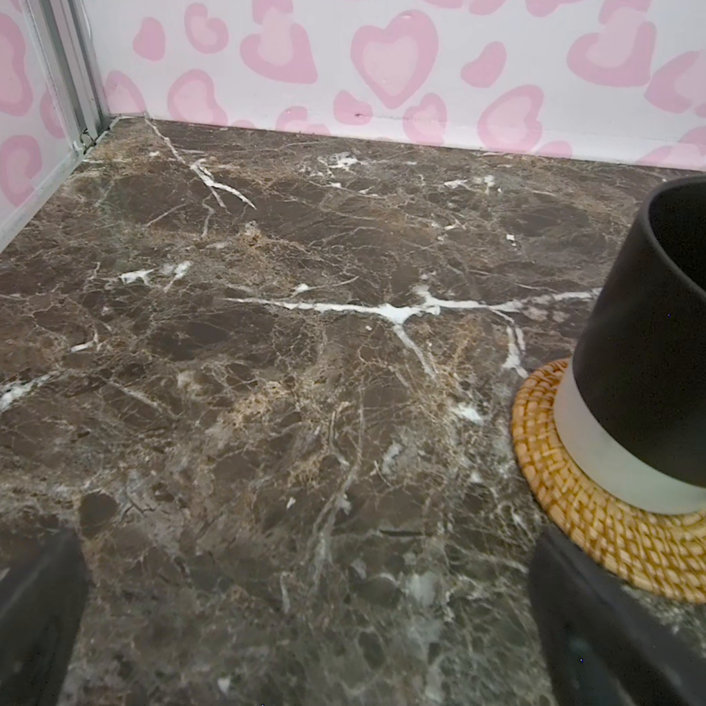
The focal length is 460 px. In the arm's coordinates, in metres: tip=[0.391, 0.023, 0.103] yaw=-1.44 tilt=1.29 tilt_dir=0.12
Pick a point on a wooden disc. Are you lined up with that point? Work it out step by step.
Wooden disc: at (695, 558)
Going straight down, the gripper lands at: (292, 669)
Offset right in the picture: about 0.158 m
Offset up in the picture: about 0.030 m
Picture right, in the arm's axes = (cos(yaw), sin(yaw)) = (cos(-1.44), sin(-1.44)) = (0.130, -0.991)
Picture up, in the arm's axes = (-sin(yaw), cos(yaw)) = (0.991, 0.130)
Move = offset right * picture right + offset up * picture up = 0.158 * (0.130, -0.991) + 0.030 * (0.991, 0.130) = (0.050, -0.153) m
New position = tip + move = (0.391, 0.023) + (0.050, -0.153) = (0.441, -0.130) m
Length of the move = sqrt(0.050^2 + (-0.153)^2) = 0.161 m
Lined up (within 0.02 m)? 0.161 >= 0.02, so no
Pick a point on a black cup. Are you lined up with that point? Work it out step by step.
Black cup: at (700, 359)
Going straight down, the gripper lands at: (292, 669)
Offset right in the picture: about 0.120 m
Offset up in the picture: about 0.052 m
Picture right, in the arm's axes = (cos(yaw), sin(yaw)) = (cos(-1.44), sin(-1.44)) = (0.130, -0.991)
Picture up, in the arm's axes = (-sin(yaw), cos(yaw)) = (0.991, 0.130)
Move = offset right * picture right + offset up * picture up = 0.120 * (0.130, -0.991) + 0.052 * (0.991, 0.130) = (0.067, -0.112) m
New position = tip + move = (0.391, 0.023) + (0.067, -0.112) = (0.458, -0.089) m
Length of the move = sqrt(0.067^2 + (-0.112)^2) = 0.131 m
Lined up (within 0.02 m)? 0.131 >= 0.02, so no
